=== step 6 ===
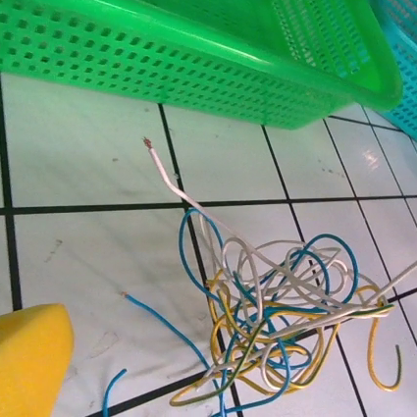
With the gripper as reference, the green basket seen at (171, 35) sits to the left.
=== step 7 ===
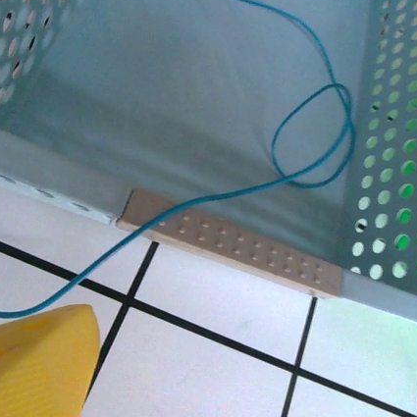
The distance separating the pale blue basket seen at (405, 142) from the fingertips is 0.175 meters.
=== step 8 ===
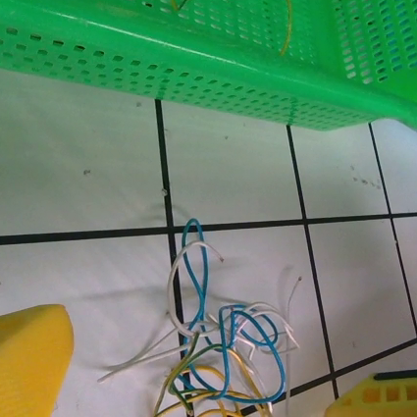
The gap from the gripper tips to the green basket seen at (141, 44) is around 0.088 meters.
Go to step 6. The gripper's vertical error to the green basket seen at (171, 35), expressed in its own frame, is 0.055 meters up.
